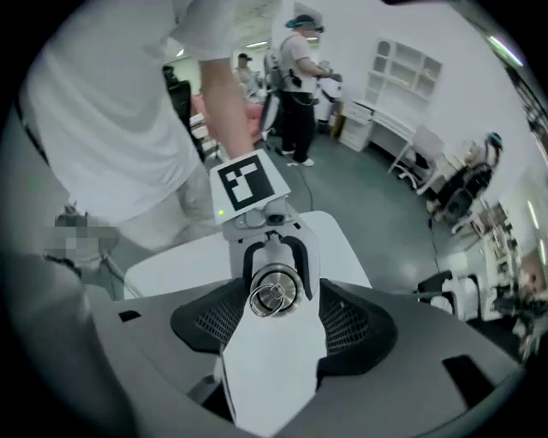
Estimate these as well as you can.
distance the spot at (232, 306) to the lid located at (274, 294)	5 cm
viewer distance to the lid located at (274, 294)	11 cm
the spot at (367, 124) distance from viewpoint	151 cm
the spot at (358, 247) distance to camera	112 cm
